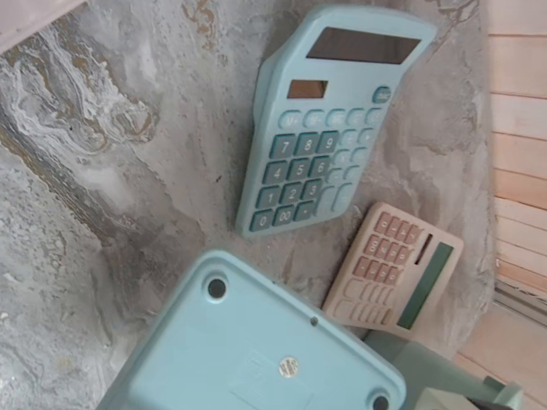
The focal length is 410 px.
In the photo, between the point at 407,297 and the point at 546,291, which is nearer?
the point at 407,297

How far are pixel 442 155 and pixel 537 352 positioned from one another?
542 mm

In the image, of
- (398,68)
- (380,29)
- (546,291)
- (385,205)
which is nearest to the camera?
(380,29)

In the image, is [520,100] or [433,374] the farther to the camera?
[520,100]

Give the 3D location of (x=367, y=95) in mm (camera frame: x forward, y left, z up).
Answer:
(296, -58, 67)

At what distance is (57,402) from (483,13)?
1.543 feet

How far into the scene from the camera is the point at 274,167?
0.267 meters

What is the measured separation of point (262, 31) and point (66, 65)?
117 mm

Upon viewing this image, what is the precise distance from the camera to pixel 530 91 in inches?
20.35

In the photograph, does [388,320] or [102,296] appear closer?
[102,296]

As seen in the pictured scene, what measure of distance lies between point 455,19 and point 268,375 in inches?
13.32

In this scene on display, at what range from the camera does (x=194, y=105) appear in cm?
23.3

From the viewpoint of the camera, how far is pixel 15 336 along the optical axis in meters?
0.199

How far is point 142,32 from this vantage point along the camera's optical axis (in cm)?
19.7

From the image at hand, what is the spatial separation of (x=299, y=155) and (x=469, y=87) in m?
0.256

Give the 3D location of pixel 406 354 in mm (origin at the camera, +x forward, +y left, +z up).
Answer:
(479, -139, -155)

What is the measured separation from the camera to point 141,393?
154 mm

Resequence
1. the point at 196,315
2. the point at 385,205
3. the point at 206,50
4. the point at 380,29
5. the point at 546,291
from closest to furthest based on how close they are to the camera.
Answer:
the point at 196,315, the point at 206,50, the point at 380,29, the point at 385,205, the point at 546,291

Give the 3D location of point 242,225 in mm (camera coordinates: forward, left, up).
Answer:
(279, 23, -14)

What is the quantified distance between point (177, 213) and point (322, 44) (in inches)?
4.73

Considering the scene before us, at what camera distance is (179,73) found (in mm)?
219

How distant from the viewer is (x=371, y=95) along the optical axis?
301 millimetres

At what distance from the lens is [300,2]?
0.863 feet
